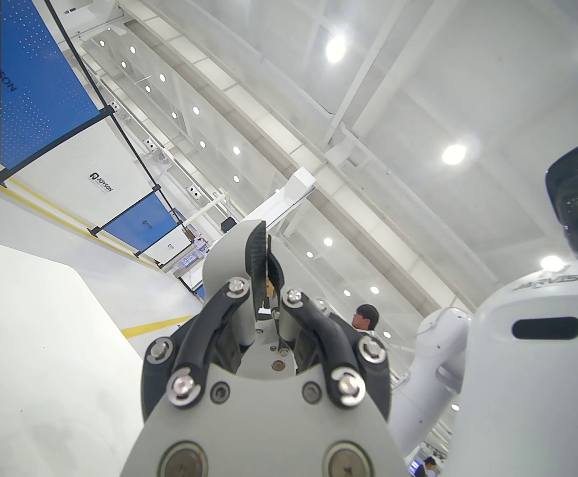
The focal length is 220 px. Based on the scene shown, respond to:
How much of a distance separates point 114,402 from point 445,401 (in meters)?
0.570

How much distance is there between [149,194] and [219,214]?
3.847 m

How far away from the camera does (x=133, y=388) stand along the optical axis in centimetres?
42.1

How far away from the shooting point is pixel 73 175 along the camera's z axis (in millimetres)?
2173

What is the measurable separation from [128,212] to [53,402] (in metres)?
3.590

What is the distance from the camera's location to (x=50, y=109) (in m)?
1.567

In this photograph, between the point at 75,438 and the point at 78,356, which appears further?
the point at 78,356

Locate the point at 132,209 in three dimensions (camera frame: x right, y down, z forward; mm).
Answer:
(-2148, -481, 3216)

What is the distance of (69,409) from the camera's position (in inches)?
10.50

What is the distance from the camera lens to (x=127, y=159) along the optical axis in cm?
252.5

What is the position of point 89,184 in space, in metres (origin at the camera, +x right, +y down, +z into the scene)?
(-2.135, -0.657, 2.401)

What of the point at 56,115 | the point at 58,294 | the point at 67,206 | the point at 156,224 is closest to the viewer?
the point at 58,294

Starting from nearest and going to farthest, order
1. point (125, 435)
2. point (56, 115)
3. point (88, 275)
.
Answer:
point (125, 435) < point (56, 115) < point (88, 275)

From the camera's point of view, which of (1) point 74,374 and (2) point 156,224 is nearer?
(1) point 74,374

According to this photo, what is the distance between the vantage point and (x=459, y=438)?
21.6 cm

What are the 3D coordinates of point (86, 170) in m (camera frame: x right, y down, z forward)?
(-2.032, -0.763, 2.241)

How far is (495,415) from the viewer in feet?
0.624

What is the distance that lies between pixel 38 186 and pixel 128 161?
3.064 ft

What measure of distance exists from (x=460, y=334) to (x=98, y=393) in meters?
0.647

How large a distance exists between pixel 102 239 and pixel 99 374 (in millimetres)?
3460

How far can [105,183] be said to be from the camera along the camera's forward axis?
8.379ft

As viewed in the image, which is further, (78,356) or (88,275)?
(88,275)

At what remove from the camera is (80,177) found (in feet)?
7.368
